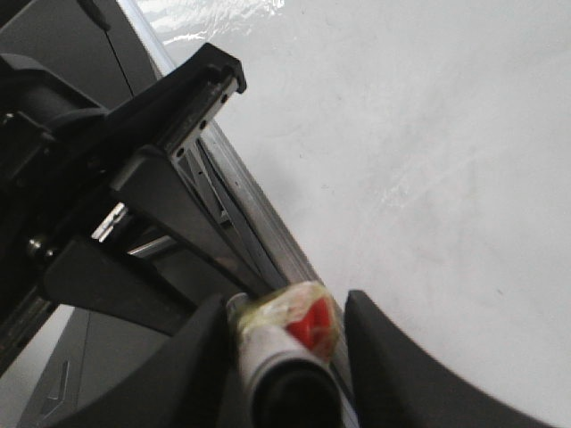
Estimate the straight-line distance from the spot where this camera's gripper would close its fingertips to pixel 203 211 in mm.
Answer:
54

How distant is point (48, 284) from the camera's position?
0.147 meters

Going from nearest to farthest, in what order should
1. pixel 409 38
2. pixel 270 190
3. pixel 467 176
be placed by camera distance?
pixel 467 176 < pixel 409 38 < pixel 270 190

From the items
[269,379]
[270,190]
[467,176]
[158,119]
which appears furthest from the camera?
[270,190]

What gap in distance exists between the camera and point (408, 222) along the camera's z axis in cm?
22.6

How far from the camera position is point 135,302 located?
5.88 inches

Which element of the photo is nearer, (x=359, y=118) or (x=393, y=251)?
(x=393, y=251)

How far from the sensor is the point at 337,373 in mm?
224

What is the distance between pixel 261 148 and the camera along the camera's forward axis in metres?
0.317

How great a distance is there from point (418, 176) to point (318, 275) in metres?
0.080

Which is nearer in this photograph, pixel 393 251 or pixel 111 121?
pixel 111 121

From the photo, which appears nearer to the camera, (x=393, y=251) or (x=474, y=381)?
(x=474, y=381)

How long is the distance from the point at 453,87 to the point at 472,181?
0.168ft

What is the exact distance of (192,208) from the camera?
0.489ft

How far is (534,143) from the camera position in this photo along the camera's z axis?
194mm

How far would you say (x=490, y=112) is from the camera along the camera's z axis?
0.210m

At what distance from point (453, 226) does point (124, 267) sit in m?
0.148

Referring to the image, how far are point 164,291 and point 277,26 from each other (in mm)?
249

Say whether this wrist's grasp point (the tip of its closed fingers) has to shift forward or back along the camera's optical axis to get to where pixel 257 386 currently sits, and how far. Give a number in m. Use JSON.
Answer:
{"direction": "back", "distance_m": 0.032}

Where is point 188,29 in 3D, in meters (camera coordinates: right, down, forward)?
(-0.098, -0.172, 0.431)

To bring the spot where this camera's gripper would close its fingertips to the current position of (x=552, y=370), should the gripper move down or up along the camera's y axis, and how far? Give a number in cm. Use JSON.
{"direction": "down", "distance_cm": 3.3}

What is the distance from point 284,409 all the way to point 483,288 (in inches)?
5.57

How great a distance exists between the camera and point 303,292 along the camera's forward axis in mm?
114

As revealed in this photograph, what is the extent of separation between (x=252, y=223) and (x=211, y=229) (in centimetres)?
14.7

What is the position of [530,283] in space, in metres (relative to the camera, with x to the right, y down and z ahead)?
(0.101, 0.033, 0.184)

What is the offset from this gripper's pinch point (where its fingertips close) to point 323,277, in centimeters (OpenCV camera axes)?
(1.9, 1.0, 13.5)

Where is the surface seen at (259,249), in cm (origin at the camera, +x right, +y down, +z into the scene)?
(-2.0, 2.9, 28.5)
